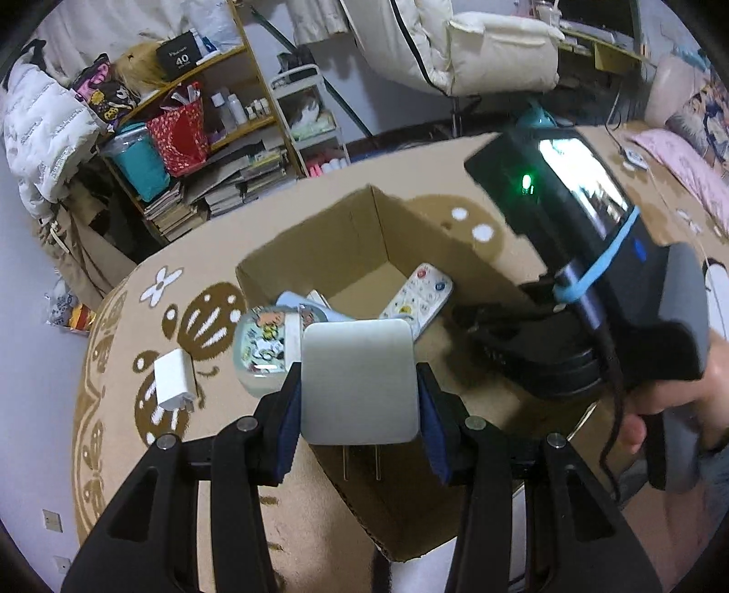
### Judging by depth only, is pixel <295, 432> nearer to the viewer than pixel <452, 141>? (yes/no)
Yes.

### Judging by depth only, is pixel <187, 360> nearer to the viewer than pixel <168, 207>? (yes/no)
Yes.

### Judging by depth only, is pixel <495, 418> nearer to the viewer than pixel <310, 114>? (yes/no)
Yes.

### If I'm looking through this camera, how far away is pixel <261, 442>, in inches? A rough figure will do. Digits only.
3

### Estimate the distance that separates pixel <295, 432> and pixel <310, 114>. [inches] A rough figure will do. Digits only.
45

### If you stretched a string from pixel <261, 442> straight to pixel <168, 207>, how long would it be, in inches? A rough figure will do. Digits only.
48

